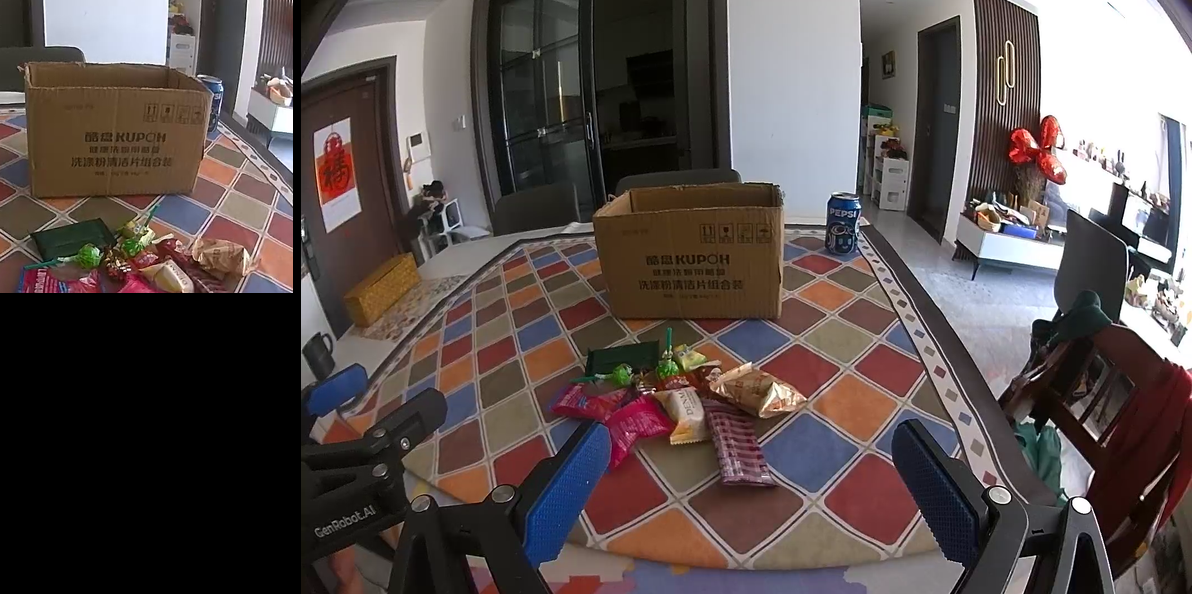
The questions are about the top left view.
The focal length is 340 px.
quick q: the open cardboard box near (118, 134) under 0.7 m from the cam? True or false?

True

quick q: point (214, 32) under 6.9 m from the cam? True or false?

True

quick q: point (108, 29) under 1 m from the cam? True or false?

False

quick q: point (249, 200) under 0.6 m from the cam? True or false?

True

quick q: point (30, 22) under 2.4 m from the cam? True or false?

True

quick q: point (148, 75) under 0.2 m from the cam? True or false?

False

